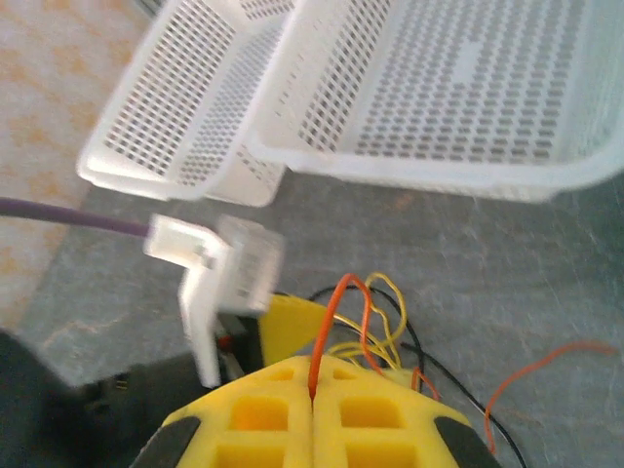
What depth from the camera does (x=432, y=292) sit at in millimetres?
301

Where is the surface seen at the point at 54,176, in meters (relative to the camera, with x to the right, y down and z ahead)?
(-0.453, -0.093, 0.653)

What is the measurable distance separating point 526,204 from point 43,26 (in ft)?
2.443

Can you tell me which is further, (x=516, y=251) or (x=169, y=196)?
(x=169, y=196)

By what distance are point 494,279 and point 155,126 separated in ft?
1.462

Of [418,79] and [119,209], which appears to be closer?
[418,79]

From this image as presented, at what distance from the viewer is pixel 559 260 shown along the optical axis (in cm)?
26.7

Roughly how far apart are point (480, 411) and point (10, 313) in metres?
0.729

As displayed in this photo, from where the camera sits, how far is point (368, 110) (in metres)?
0.394

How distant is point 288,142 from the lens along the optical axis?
337 mm

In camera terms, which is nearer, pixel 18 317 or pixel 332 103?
pixel 332 103

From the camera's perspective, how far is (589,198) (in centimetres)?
27.2

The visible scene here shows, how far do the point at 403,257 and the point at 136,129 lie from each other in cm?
37.4

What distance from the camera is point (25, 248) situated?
636 millimetres

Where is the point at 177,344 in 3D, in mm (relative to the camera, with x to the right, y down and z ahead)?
(-148, 122, 406)

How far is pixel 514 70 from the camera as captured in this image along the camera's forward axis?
1.089 ft

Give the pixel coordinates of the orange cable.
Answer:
(331, 313)

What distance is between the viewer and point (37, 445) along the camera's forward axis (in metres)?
0.104
